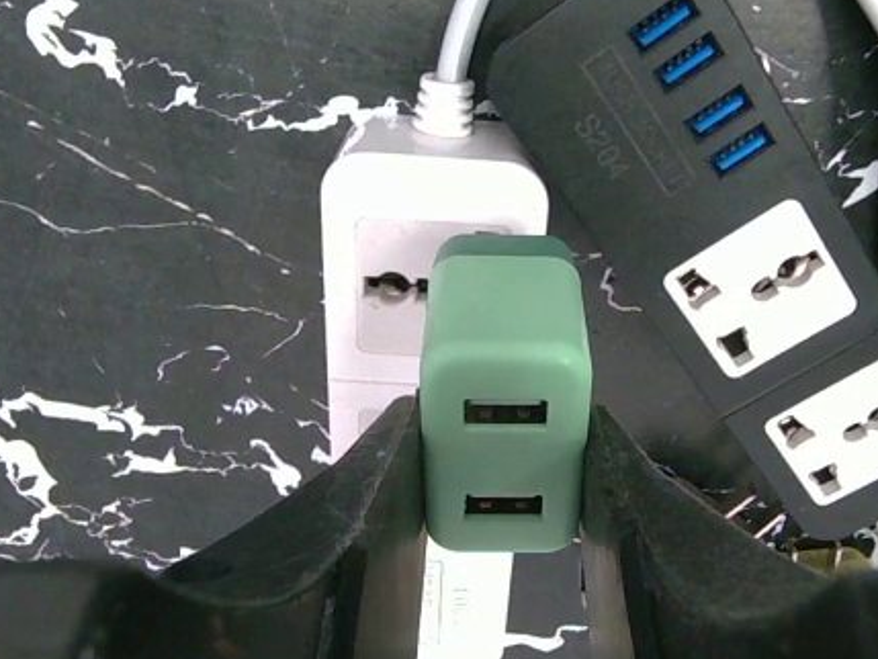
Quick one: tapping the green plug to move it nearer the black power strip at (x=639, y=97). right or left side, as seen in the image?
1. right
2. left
2.

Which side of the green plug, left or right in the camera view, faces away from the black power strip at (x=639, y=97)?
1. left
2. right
1.

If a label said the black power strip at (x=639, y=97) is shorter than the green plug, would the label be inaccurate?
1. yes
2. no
1.

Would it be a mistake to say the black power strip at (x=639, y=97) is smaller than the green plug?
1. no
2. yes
2.

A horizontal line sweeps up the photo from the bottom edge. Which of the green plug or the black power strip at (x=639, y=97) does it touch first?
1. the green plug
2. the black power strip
1.

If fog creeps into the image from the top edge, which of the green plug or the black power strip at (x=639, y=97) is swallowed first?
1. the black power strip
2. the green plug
1.

